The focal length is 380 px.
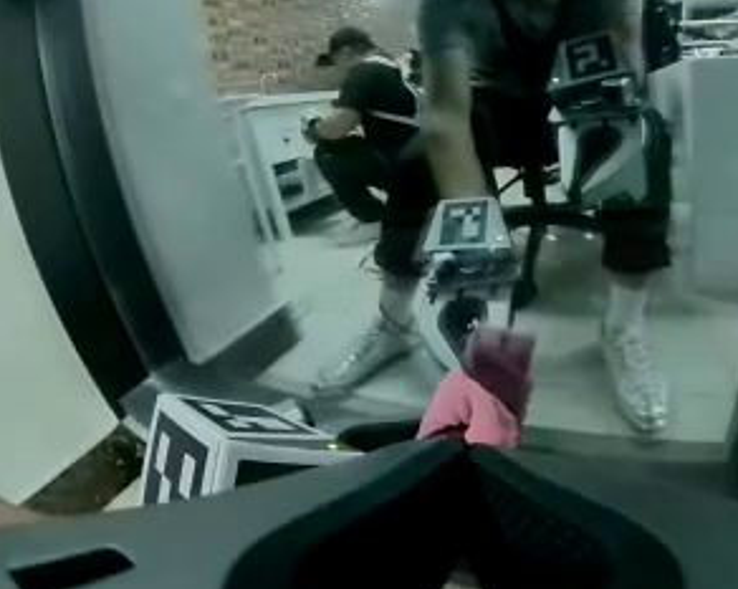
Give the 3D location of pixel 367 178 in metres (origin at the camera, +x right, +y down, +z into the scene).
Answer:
(-0.017, -0.496, 1.607)

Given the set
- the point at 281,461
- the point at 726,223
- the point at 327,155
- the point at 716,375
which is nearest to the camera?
the point at 281,461

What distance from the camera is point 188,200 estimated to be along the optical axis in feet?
2.51

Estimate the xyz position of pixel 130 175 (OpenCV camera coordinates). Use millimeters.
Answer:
(-445, -203, 659)

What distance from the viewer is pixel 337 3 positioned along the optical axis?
277.1 centimetres

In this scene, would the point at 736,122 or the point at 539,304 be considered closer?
the point at 736,122

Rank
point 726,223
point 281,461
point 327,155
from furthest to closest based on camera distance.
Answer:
point 327,155, point 726,223, point 281,461

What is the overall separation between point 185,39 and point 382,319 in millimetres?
742

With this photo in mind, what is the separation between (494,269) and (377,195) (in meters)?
1.36

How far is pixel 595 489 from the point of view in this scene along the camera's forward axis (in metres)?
0.07

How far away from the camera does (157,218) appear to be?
0.71 metres

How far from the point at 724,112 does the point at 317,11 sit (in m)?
3.06

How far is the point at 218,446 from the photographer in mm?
138

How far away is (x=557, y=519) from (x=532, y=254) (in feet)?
3.10

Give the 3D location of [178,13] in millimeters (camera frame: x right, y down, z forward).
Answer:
(-435, -565, 678)

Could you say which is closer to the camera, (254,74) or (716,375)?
(716,375)

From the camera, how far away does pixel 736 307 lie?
1.908 feet

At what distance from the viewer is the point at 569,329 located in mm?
756

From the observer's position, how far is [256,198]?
1915 mm

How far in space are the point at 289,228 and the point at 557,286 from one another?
1.51m

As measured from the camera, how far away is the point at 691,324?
608mm

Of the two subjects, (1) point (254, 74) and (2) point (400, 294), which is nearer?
(2) point (400, 294)

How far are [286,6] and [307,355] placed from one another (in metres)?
2.69
